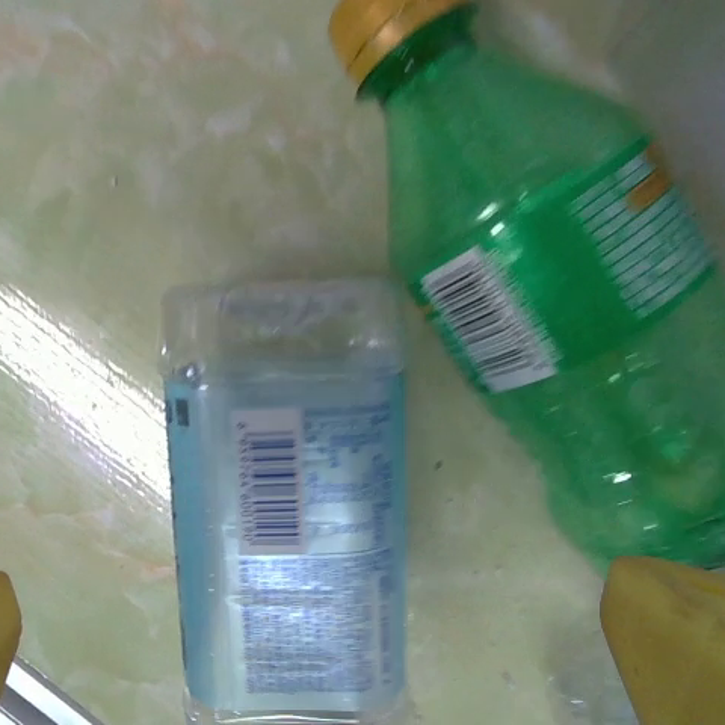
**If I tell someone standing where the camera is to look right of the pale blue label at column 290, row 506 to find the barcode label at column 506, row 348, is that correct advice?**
Yes

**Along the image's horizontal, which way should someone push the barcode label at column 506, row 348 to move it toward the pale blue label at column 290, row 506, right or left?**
Left

